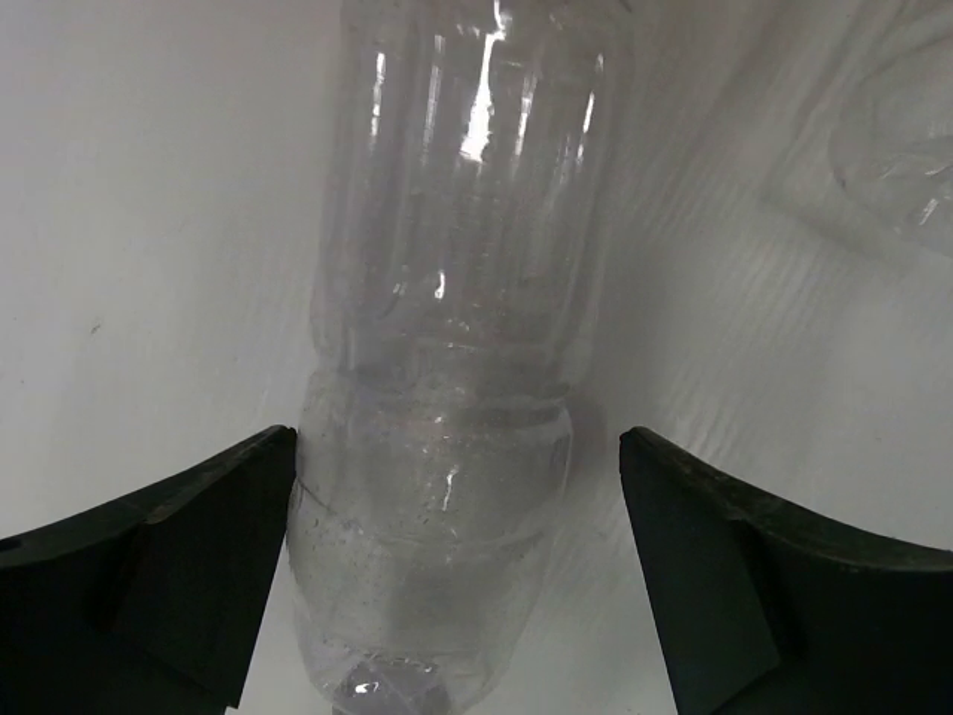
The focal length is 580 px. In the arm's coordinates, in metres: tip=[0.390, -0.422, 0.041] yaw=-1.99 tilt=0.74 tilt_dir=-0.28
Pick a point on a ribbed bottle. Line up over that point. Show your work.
Ribbed bottle: at (447, 371)
Spot straight below the gripper: (461, 423)
Error right in the image ≈ -0.004 m
Error up in the image ≈ 0.014 m
Image right, in the arm's axes = (cos(yaw), sin(yaw)) = (cos(-1.99), sin(-1.99)) = (-0.407, -0.913)
Image up, in the arm's axes = (-sin(yaw), cos(yaw)) = (0.913, -0.407)
Move = error right * image right + error up * image up = -0.004 * (-0.407, -0.913) + 0.014 * (0.913, -0.407) = (0.014, -0.002) m
Target = tip + move = (0.390, -0.422) + (0.014, -0.002) = (0.404, -0.424) m
Distance to move = sqrt(0.014^2 + (-0.002)^2) = 0.014 m
Lined up before moving (within 0.02 m)? 0.014 < 0.02, so yes
